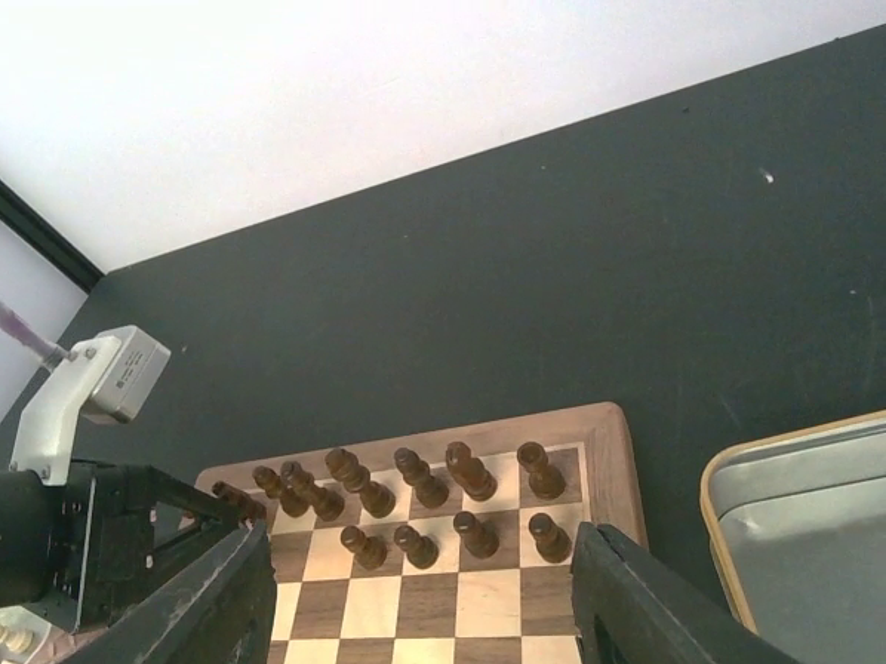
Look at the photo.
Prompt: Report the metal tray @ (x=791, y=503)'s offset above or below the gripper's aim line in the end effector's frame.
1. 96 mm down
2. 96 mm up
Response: 1

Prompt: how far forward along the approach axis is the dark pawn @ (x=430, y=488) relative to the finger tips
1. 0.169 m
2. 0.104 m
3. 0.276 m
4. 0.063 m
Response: 1

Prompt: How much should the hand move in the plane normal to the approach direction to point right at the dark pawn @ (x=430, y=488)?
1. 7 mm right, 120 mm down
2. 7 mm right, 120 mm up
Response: 1

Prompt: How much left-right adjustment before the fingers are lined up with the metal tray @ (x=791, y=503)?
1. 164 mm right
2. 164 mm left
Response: 1

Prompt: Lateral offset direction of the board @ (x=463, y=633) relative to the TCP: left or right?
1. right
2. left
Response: 1

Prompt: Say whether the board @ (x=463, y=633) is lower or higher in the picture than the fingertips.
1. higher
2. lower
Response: 2

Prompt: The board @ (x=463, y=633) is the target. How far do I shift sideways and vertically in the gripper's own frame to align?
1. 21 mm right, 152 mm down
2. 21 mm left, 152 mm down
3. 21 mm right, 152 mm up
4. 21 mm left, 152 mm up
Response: 1

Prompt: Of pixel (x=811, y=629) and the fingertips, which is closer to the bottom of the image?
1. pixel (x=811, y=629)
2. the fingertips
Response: 1

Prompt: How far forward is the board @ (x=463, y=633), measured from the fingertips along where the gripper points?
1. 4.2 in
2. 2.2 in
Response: 1

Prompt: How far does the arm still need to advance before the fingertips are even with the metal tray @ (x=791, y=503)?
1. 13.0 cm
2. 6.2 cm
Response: 1

